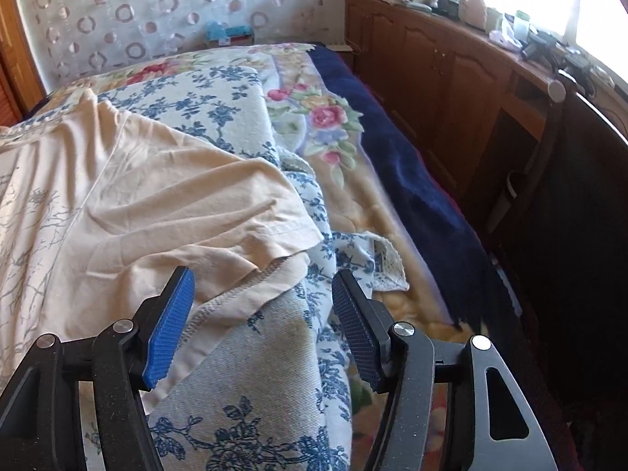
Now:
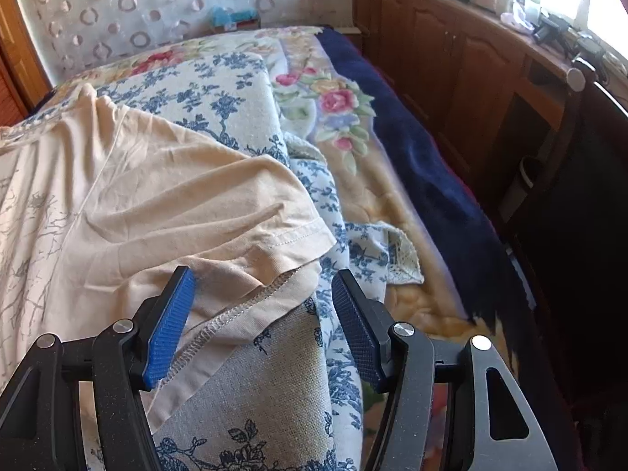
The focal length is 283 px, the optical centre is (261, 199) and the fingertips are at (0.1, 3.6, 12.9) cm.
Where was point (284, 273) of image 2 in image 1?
[276, 259]
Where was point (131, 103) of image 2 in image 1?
[132, 109]
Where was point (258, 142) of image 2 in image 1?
[252, 147]
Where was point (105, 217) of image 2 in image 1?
[107, 210]
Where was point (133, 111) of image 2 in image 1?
[135, 115]
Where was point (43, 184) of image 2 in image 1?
[44, 181]
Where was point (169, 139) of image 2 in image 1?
[169, 143]
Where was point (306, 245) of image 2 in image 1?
[297, 237]
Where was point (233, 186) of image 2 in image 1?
[229, 184]
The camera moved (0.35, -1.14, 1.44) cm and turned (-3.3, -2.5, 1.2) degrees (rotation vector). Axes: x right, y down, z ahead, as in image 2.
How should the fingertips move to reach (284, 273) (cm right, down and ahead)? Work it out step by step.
In image 1: (276, 259)
Lens distortion: small
Without the rotation = (276, 259) rotated by (3.3, 2.5, -1.2) degrees = (289, 242)
Disparity in y = 242 - 273 = -31 px
Pixels from centre = 242 - 199 = 43 px
Depth = (focal length * move down - pixels from centre * move ahead) / disparity = (283 * (-1.14) - 43 * 1.44) / (-31) = (-322.62 - 61.92) / (-31) = -384.54 / (-31) = 12.4 cm
Right of the camera = (x - centre x) * depth / focal length = (284 - 261) * 12.4 / 283 = 1.0 cm
Down from the camera = (y - centre y) * depth / focal length = (273 - 199) * 12.4 / 283 = 3.2 cm
From the fingertips = (right, down, depth) - fingertips = (1.0, 3.2, 12.4) - (0.1, 3.6, 12.9) = (0.9, -0.4, -0.5) cm
Between the fingers? yes
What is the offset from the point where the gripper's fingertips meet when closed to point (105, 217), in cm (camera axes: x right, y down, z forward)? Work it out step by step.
In image 1: (107, 210)
Lens distortion: large, but it mostly cancels out here
Without the rotation = (107, 210) rotated by (3.3, 2.5, -1.2) degrees = (123, 197)
Disparity in y = 197 - 217 = -20 px
Pixels from centre = 197 - 199 = -2 px
Depth = (focal length * move down - pixels from centre * move ahead) / disparity = (283 * (-1.14) - (-2) * 1.44) / (-20) = (-322.62 - (-2.88)) / (-20) = -319.74 / (-20) = 16.0 cm
Right of the camera ~ -10.0 cm
Down from the camera ~ 1.1 cm
From the fingertips = (right, down, depth) - fingertips = (-10.0, 1.1, 16.0) - (0.1, 3.6, 12.9) = (-10.1, -2.5, 3.1) cm
Between the fingers? no
